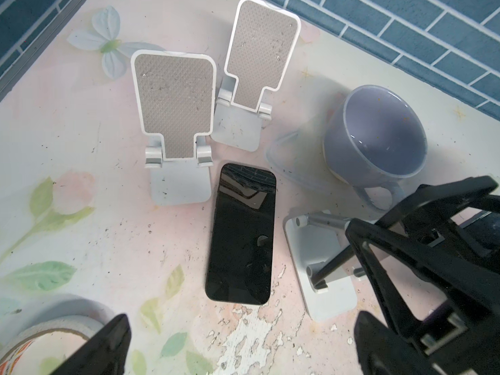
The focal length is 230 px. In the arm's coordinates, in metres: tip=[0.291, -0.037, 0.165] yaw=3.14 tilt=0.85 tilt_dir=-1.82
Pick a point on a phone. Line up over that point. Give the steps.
Phone: at (239, 272)
Spot straight below the gripper: (198, 298)
Gap right in the picture ≈ 0.042 m
Gap up in the picture ≈ 0.023 m
Picture right, in the arm's axes = (cos(yaw), sin(yaw)) = (cos(3.14), sin(3.14)) = (-1.000, 0.002)
Picture up, in the arm's axes = (-sin(yaw), cos(yaw)) = (-0.002, -1.000)
Move = gap right × picture right + gap up × picture up = 0.042 × (-1.000, 0.002) + 0.023 × (-0.002, -1.000) = (-0.042, -0.023) m
New position = tip + move = (0.291, -0.037) + (-0.042, -0.023) = (0.249, -0.060) m
Distance to move = √((-0.042)² + (-0.023)²) = 0.048 m
Lined up already (within 0.02 m)? 0.048 ≥ 0.02, so no
